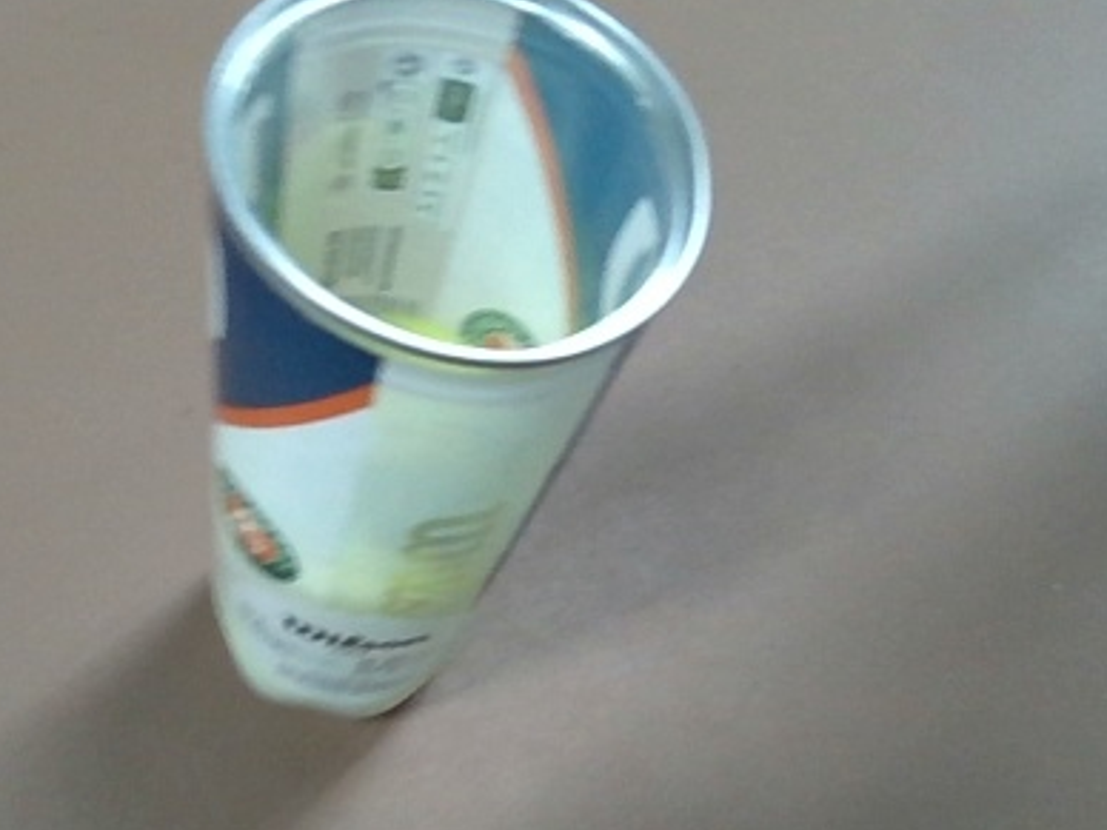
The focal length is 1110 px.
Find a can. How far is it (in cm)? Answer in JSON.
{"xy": [460, 178], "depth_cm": 23.9}
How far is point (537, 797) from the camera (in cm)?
33.8
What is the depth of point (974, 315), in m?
0.45
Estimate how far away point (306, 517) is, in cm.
22.7
